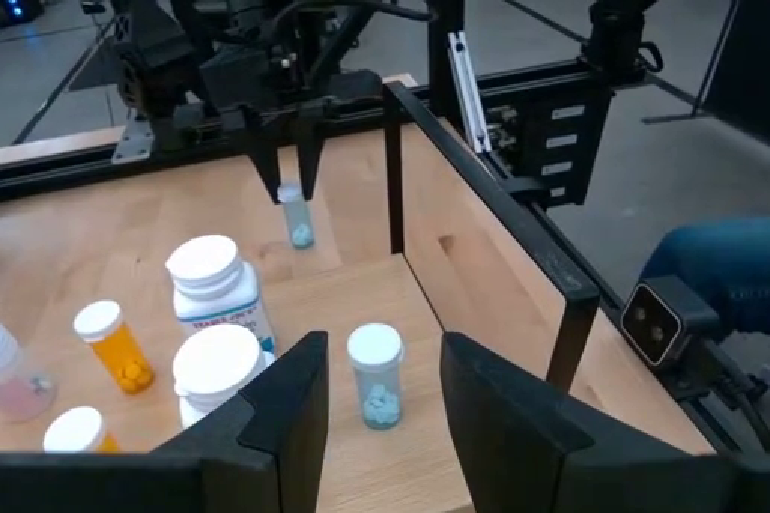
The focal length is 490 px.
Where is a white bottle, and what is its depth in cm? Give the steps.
Pixel: (215, 279)
Opposite edges: (175, 312), (259, 288)
Size in the image = √((259 - 175)² + (312 - 288)²) = 87 px
True size ≈ 4.9 cm
Depth = focal length · true size / size in the image = 490 · 4.9 / 87 = 27.6 cm
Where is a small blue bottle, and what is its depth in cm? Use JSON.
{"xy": [289, 193], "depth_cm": 44.5}
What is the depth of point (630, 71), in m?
0.676
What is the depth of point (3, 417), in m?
0.305
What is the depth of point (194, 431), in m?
0.065
